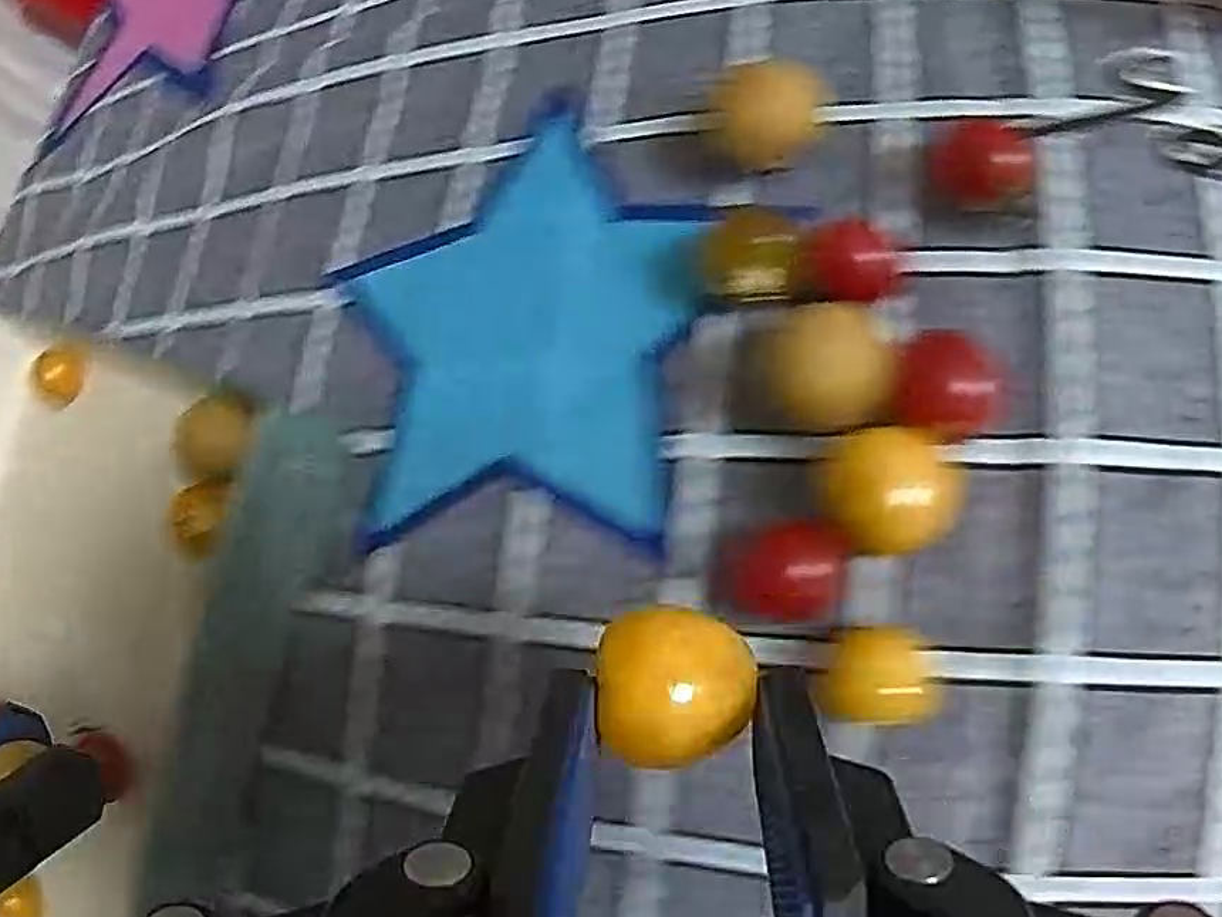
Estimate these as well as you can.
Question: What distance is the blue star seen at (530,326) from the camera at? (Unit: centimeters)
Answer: around 21.2 cm

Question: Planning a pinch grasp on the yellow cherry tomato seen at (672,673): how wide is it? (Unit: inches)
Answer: around 0.8 in

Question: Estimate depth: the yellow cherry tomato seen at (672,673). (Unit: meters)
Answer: around 0.113 m

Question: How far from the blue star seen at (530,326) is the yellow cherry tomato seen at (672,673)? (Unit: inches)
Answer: around 4.8 in

